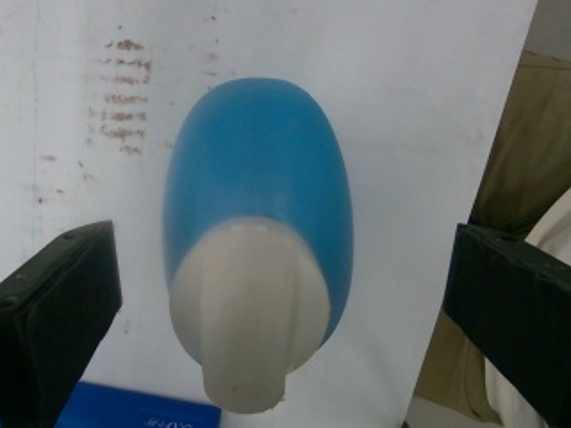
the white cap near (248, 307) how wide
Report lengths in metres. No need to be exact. around 0.03 metres
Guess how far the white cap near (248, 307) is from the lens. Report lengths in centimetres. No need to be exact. around 6 centimetres
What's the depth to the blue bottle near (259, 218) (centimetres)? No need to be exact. around 8 centimetres
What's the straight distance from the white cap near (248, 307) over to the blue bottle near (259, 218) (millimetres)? around 22 millimetres
